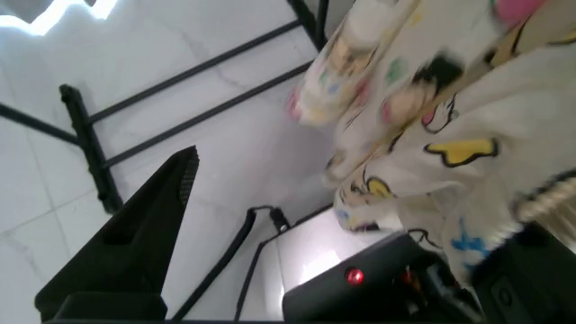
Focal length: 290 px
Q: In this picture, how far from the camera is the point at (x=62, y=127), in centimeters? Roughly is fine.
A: About 82cm
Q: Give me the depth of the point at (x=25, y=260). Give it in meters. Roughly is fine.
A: About 0.73m
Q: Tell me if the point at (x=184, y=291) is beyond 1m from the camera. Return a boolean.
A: False
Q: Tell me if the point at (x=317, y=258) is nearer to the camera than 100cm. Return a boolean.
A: True
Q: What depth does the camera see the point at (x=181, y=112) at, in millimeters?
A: About 831mm
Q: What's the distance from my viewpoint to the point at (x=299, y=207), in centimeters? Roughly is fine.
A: About 78cm
